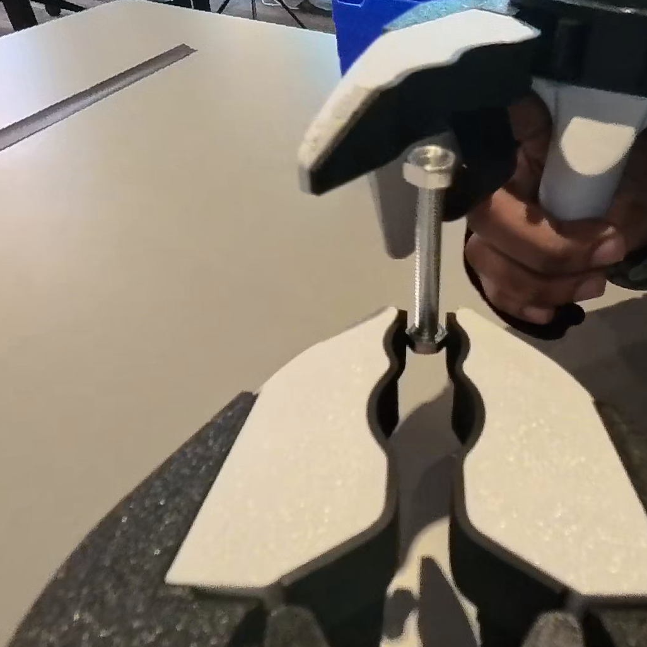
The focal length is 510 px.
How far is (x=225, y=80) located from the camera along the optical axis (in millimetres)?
557

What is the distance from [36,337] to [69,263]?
0.061 m

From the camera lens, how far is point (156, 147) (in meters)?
0.444

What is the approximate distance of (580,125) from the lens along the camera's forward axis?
148mm

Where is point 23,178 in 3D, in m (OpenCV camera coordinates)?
(-0.196, -0.097, 0.408)

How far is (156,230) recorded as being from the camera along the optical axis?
35.8 cm

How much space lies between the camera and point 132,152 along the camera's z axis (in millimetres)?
439

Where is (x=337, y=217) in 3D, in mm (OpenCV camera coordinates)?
(15, -74, 367)

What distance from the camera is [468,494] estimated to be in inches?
2.81

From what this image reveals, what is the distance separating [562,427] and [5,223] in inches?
14.69

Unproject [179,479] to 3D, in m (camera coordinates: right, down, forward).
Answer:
(-0.020, 0.024, 0.082)

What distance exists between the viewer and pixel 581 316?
207 millimetres

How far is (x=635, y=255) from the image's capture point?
20.5 centimetres

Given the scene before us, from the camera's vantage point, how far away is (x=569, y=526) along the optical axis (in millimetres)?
64
